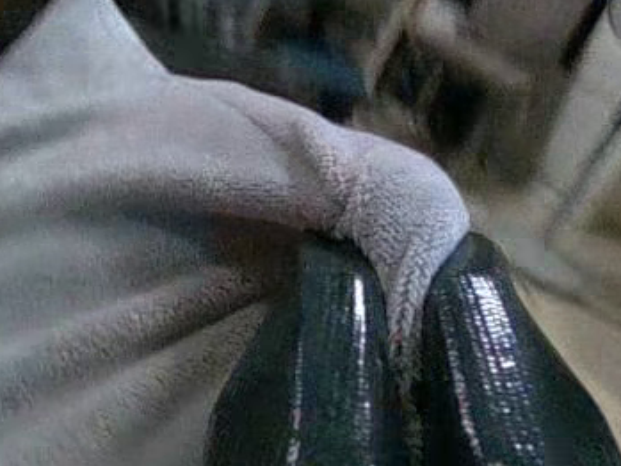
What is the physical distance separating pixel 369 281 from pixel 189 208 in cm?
4.1

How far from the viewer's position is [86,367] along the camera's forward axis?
108mm

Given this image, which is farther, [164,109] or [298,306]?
[164,109]

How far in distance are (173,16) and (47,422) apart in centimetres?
114.3

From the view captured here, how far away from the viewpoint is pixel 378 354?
6.9cm

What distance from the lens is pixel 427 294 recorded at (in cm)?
7.6

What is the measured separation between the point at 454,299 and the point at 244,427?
0.024m

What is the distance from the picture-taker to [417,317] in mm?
75

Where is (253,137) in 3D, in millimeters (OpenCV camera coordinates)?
(-8, -14, 109)

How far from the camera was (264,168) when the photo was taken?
10.1 cm

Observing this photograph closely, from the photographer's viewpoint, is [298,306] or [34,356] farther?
[34,356]

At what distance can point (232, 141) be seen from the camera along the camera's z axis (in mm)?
110

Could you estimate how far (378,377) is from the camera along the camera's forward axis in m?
0.066

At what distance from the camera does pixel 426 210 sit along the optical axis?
85 mm

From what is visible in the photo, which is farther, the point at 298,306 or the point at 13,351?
the point at 13,351

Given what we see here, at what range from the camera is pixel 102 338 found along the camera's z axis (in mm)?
109

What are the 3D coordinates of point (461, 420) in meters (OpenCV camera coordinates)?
(0.013, 0.016, 0.064)

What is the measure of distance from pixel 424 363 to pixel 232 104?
2.57 inches

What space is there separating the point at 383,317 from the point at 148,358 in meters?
0.046

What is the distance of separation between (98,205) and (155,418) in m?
0.035

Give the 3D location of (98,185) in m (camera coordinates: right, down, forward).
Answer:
(-0.034, -0.008, 0.118)
